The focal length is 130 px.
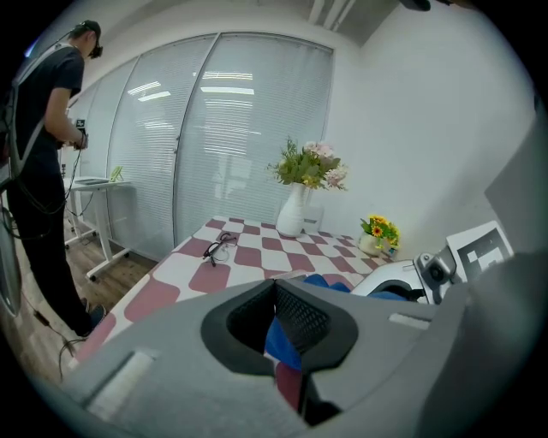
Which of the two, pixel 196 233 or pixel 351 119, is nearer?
pixel 196 233

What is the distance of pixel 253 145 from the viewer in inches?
33.28

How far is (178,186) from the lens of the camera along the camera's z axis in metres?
0.89

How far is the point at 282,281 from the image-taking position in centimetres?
10.4

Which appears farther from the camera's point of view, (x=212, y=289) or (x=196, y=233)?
(x=196, y=233)

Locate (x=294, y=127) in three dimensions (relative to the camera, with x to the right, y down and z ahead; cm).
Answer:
(13.6, -66.0, 82.5)

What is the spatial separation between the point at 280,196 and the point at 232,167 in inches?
16.28

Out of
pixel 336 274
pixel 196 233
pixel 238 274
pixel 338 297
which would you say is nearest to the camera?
pixel 338 297

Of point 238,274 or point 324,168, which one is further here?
point 324,168

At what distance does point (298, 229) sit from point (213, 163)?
80.5 cm

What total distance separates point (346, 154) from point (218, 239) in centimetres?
102.3

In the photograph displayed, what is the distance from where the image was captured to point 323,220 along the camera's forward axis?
1.01m

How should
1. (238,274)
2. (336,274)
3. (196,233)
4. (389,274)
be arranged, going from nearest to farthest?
1. (389,274)
2. (238,274)
3. (336,274)
4. (196,233)

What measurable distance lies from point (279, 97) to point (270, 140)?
0.36m

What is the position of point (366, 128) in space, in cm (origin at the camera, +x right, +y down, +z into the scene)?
(73.1, -71.8, 78.1)

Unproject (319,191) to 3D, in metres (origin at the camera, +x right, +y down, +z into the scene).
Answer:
(0.340, -0.207, 0.948)

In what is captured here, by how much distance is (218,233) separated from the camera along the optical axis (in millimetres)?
392

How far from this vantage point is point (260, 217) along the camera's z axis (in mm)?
983

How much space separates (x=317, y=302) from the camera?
0.210ft

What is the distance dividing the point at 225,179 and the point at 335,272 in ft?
2.96

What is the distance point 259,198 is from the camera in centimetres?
94.7

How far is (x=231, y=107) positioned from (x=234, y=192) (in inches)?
25.97

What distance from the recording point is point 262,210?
0.97m
